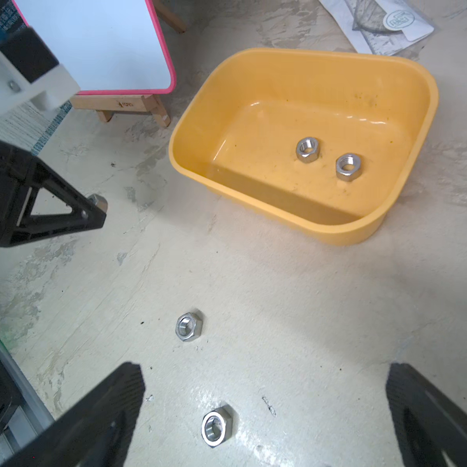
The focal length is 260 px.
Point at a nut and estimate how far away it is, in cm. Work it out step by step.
Pixel: (218, 420)
Edge pixels: (201, 435), (232, 418)
Span in pixels = √((232 − 201)² + (435 − 418)²) = 35 px
Actual span ≈ 3.0 cm
Distance = focal length × actual span / span in pixels = 260 × 3.0 / 35 = 22.3 cm
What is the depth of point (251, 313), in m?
0.263
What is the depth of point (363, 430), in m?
0.198
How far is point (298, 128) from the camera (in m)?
0.323
